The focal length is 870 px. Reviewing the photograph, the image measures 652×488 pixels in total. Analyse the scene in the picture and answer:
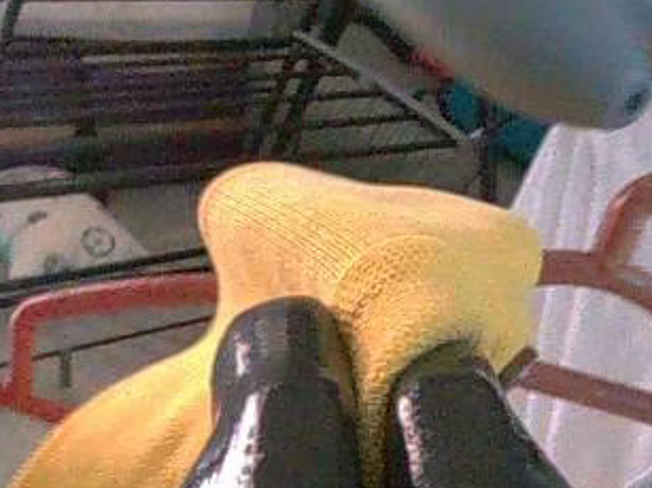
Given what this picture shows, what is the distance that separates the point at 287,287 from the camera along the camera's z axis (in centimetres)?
10.6

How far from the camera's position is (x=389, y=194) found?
0.368ft

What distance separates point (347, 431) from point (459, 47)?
6.2 centimetres

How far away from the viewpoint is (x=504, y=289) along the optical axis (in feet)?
0.319

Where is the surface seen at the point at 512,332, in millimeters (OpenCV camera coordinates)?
(21, 10, 97)

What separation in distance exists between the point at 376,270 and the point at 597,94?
0.035m

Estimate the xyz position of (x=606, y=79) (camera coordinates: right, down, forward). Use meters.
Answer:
(0.032, -0.019, 0.102)

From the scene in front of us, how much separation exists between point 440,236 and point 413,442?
32 millimetres

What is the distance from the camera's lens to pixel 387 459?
0.072 metres

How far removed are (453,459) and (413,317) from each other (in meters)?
0.020

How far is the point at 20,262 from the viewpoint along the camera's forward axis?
1.308m

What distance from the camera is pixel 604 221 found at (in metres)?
0.193

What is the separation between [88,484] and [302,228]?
1.88 inches

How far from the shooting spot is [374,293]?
88 millimetres

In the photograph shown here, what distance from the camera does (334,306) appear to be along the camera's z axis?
9.1cm

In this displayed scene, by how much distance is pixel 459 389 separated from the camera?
73 mm

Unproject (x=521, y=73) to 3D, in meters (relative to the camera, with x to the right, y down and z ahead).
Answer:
(0.024, -0.021, 0.106)
